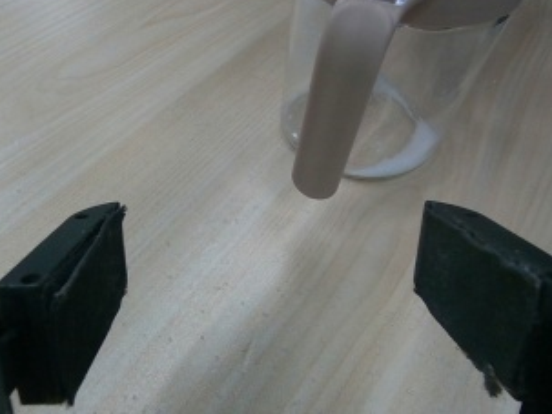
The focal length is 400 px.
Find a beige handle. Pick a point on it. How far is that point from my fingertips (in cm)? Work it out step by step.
Where the fingertips would meet: at (274, 221), depth ≈ 11.4 cm
Beige handle: at (359, 30), depth ≈ 10.5 cm
Forward = object depth − fingertip depth = 10.5 − 11.4 = -0.9 cm
Right of the fingertips ≈ 2.2 cm
Down from the fingertips ≈ -5.2 cm
Straight-line distance = √(forward² + right² + down²) = √((-0.9)² + 2.2² + (-5.2)²) = 5.7 cm
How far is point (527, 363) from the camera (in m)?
0.067
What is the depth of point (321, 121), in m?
0.125
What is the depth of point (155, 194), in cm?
18.1
